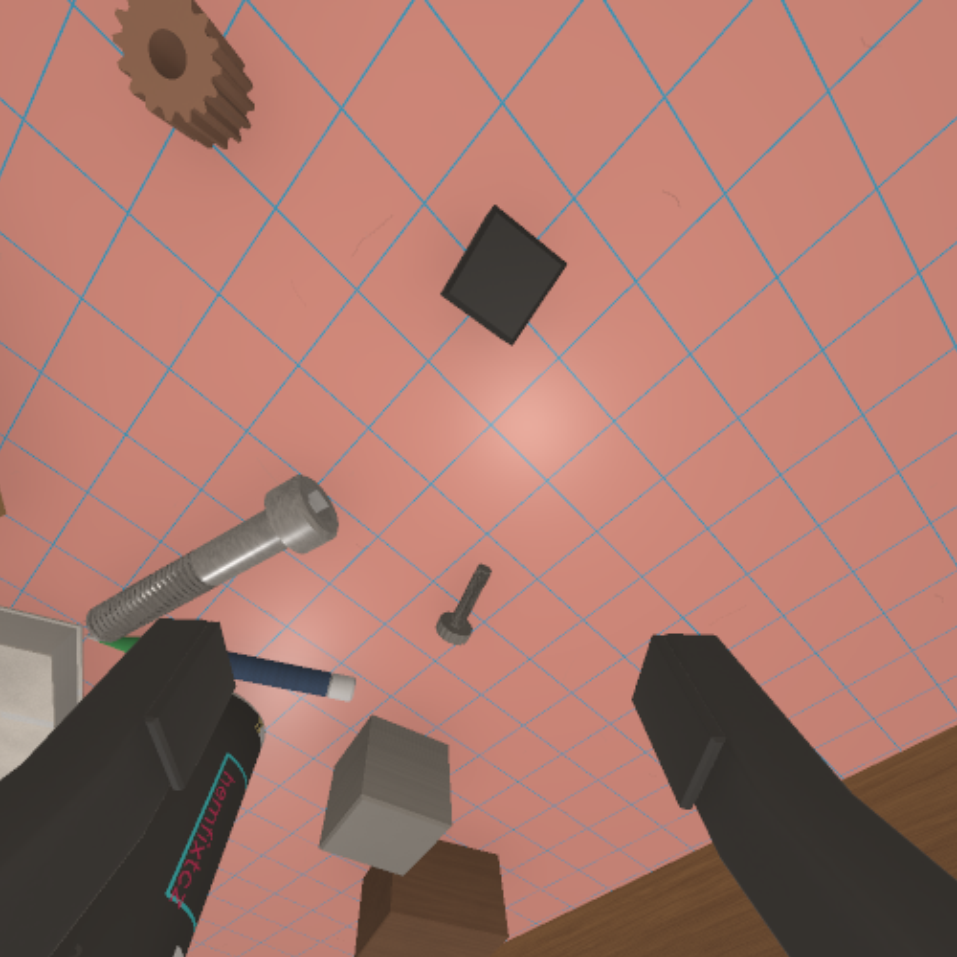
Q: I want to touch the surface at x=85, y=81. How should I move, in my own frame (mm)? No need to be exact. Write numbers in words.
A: Left ninety-one millimetres, up one hundred four millimetres, forward ninety-five millimetres.
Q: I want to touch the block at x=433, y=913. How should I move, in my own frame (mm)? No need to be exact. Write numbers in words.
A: Right one millimetre, down two hundred eighteen millimetres, forward fifty-one millimetres.
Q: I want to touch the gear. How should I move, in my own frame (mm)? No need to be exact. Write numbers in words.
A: Left fifty-two millimetres, up ninety-nine millimetres, forward seventy-three millimetres.
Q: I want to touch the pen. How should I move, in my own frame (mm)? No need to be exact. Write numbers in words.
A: Left sixty-eight millimetres, down eighty-seven millimetres, forward eighty millimetres.
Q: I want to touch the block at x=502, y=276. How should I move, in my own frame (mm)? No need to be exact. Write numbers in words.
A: Right sixteen millimetres, up sixty-one millimetres, forward seventy-three millimetres.
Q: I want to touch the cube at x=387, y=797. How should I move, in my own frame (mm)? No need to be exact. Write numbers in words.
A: Left nineteen millimetres, down one hundred twenty-four millimetres, forward fifty-two millimetres.
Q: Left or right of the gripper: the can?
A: Left.
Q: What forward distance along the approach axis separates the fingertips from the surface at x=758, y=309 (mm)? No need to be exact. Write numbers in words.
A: Ninety-nine millimetres.
